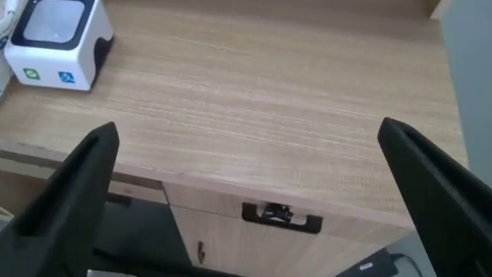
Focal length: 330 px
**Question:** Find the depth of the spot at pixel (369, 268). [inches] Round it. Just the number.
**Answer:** 42

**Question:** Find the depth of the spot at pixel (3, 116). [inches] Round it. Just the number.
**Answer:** 15

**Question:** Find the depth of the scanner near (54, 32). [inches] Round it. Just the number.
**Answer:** 15

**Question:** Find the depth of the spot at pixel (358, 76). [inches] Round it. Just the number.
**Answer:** 19

